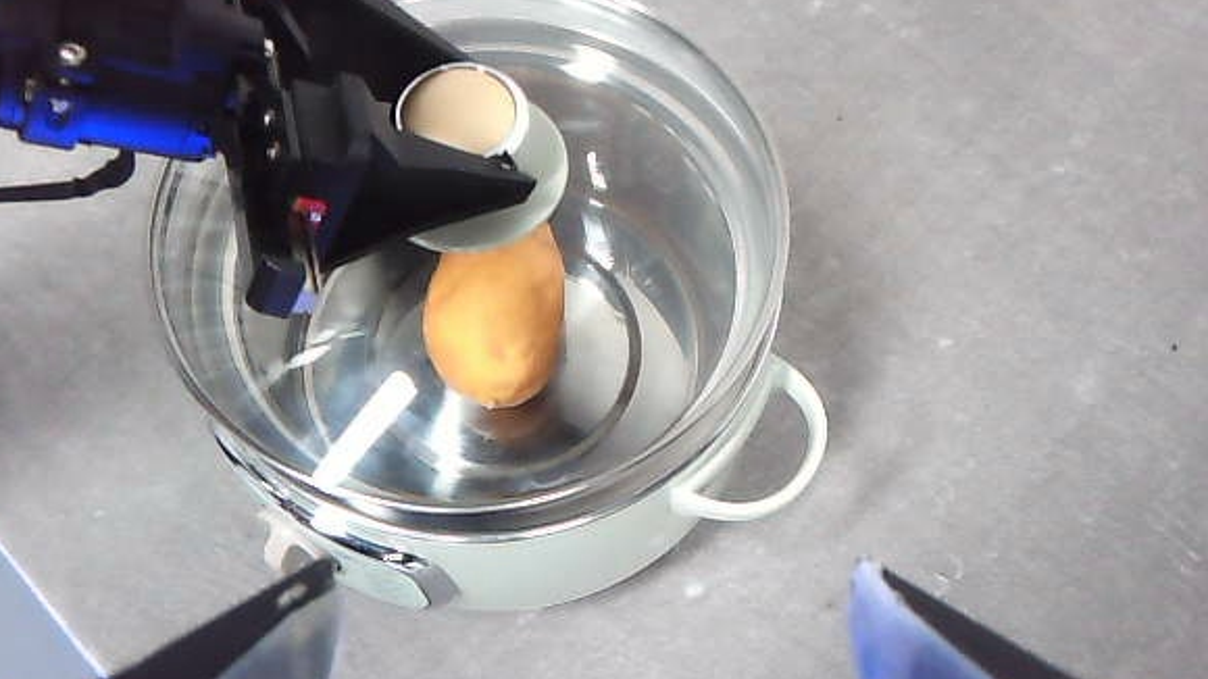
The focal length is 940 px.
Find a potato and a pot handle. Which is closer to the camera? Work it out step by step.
Potato: at (494, 300), depth ≈ 40.3 cm
Pot handle: at (686, 496), depth ≈ 35.6 cm
Depths: 35.6 < 40.3
Closer: pot handle
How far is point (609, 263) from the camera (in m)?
0.477
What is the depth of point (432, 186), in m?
0.290
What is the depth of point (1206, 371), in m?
0.503
